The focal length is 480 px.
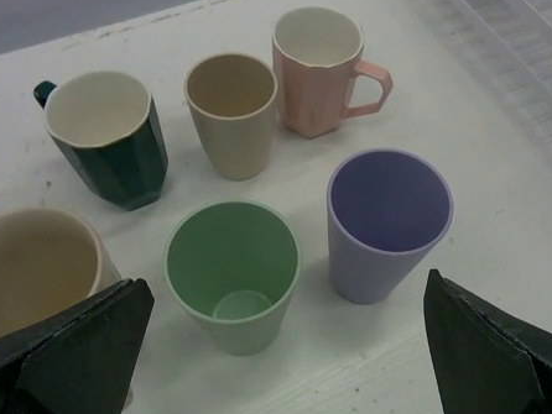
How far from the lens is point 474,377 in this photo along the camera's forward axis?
0.106m

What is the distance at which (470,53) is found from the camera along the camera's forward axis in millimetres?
587

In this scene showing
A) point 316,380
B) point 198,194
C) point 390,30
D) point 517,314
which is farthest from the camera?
point 390,30

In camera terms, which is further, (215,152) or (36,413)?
(215,152)

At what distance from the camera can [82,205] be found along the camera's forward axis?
0.475 metres

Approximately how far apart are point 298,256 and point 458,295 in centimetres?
18.4

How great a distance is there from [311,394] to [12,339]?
315mm

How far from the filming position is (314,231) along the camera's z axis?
0.458m

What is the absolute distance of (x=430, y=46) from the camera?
59.3cm

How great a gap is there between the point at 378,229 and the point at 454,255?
0.291ft

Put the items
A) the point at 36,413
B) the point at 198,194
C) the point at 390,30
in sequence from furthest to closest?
the point at 390,30, the point at 198,194, the point at 36,413

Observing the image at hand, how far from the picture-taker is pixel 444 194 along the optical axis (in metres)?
0.332

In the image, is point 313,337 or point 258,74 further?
point 258,74

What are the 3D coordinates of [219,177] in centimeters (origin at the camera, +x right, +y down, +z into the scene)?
(-5.6, -2.9, 49.1)

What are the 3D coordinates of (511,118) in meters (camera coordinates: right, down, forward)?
(0.266, -0.101, 0.532)

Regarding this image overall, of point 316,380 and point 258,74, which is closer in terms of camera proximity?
point 316,380

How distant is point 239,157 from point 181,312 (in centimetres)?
14.6

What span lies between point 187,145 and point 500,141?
0.336m

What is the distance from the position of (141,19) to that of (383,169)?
16.01 inches

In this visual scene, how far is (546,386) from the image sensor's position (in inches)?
3.14

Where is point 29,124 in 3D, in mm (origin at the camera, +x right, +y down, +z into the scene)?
(-259, -86, 528)

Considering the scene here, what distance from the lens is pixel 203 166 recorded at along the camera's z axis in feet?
1.635

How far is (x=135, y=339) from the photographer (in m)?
0.144
